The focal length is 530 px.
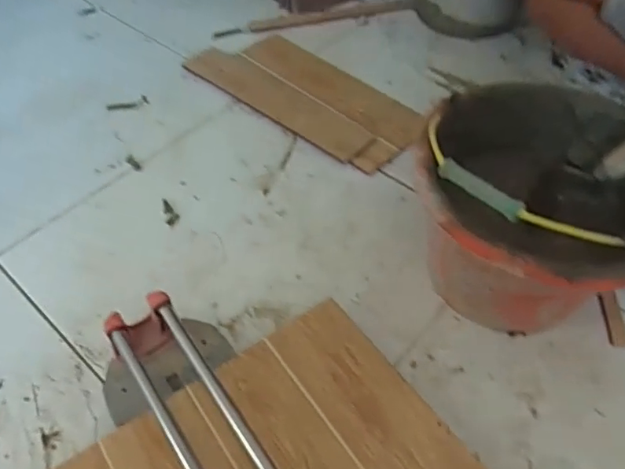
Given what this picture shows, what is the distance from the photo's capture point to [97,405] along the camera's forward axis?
57.9cm

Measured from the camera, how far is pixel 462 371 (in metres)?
0.627

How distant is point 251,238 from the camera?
73.4 centimetres

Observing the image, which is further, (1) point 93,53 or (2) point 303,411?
(1) point 93,53

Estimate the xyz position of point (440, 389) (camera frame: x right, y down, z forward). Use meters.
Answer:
(0.145, 0.177, 0.615)

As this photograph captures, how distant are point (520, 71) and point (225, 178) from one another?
617 mm

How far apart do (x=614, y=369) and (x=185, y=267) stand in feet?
1.739

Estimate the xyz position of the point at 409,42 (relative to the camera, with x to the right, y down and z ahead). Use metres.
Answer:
(0.195, -0.388, 1.090)

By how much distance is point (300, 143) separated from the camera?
863 mm

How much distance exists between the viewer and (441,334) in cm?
65.8

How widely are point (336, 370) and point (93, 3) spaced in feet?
3.393

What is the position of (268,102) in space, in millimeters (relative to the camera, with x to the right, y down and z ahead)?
(-77, -228, 911)

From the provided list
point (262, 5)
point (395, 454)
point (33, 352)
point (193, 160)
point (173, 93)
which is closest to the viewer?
point (395, 454)

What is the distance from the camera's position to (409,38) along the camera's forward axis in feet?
3.607

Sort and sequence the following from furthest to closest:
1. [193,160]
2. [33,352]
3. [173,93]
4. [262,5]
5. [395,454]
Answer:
[262,5] → [173,93] → [193,160] → [33,352] → [395,454]

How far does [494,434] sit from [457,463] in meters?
0.082

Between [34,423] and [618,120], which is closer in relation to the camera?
[34,423]

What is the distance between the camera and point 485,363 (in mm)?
632

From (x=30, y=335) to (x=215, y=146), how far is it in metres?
0.390

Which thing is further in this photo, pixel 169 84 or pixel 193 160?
pixel 169 84

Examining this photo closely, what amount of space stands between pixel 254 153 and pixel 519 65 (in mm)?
561

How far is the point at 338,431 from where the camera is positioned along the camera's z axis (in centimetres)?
54.2

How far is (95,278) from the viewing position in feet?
2.255
